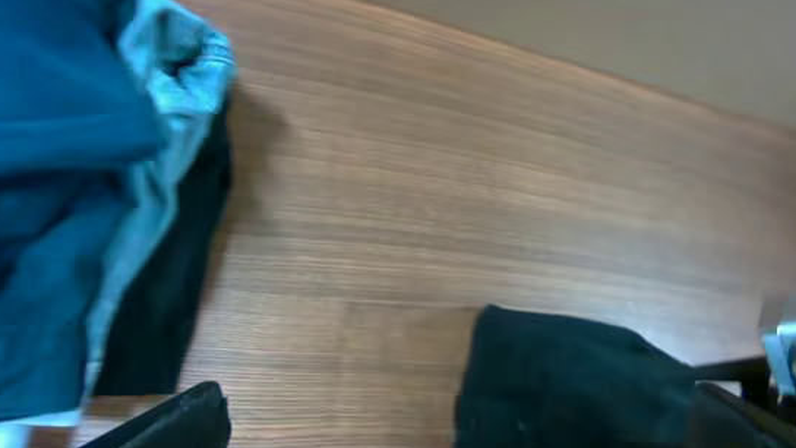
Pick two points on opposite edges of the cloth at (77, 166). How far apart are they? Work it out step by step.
Actual size ≈ 19.0 cm
Edge pixels: (77, 3), (77, 404)
Size in pixels = 404 - 3 = 401 px
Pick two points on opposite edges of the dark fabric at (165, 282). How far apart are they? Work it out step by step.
Actual size ≈ 18.7 cm
Edge pixels: (132, 394), (217, 115)
Size in pixels = √((217 - 132)² + (394 - 115)²) = 292 px
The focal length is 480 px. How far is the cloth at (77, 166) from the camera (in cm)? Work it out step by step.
Distance = focal length × actual size / size in pixels = 480 × 19.0 / 401 = 22.7 cm
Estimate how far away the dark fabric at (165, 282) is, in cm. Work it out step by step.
Distance = focal length × actual size / size in pixels = 480 × 18.7 / 292 = 30.7 cm
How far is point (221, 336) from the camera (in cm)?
31.8
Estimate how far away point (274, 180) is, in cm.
36.2
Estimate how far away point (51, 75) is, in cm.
20.4
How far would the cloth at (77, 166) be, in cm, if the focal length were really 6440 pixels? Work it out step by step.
Distance = focal length × actual size / size in pixels = 6440 × 19.0 / 401 = 305.1 cm
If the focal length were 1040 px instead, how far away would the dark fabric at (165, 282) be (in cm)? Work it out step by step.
Distance = focal length × actual size / size in pixels = 1040 × 18.7 / 292 = 66.6 cm
